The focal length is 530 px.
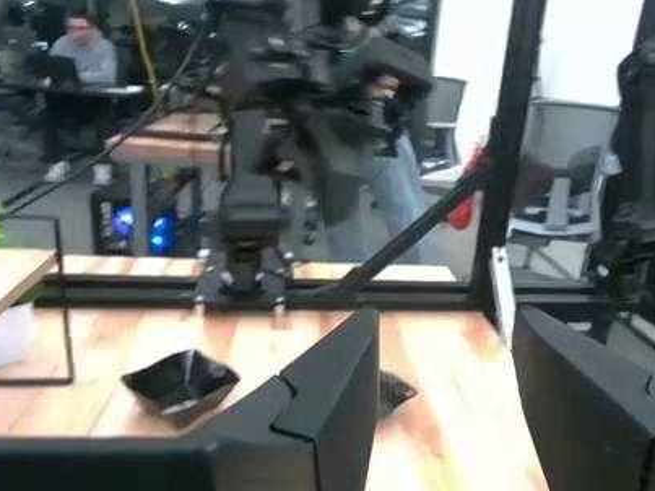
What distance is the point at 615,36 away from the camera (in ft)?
10.10

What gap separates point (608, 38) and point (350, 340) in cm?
372.8

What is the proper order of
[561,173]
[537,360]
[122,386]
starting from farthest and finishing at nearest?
[561,173] > [122,386] > [537,360]

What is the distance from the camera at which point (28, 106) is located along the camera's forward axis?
13.609 ft

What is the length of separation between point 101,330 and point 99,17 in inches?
152.83

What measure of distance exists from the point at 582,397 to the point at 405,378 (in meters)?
0.57

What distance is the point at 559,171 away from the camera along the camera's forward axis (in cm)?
225.4

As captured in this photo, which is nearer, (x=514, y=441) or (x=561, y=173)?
(x=514, y=441)

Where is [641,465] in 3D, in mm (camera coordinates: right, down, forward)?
(36, 26, 56)

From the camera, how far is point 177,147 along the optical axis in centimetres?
202.4

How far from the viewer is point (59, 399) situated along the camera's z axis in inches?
22.50

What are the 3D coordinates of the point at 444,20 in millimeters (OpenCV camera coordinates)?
(838, -1608, 3672)

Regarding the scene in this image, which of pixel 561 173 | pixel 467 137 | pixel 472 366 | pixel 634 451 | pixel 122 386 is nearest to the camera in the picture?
pixel 634 451

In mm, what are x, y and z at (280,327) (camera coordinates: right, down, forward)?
(-61, 111, 727)

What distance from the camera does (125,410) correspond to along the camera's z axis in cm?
55.5

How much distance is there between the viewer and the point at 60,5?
3933 millimetres

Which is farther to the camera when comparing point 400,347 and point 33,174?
point 33,174

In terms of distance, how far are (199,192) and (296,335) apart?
245.8 cm

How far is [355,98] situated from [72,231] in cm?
287.5

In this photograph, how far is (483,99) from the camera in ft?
12.24

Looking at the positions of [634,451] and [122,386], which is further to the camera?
[122,386]

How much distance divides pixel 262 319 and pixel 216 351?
9.7 centimetres

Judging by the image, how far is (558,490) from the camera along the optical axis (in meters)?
0.08
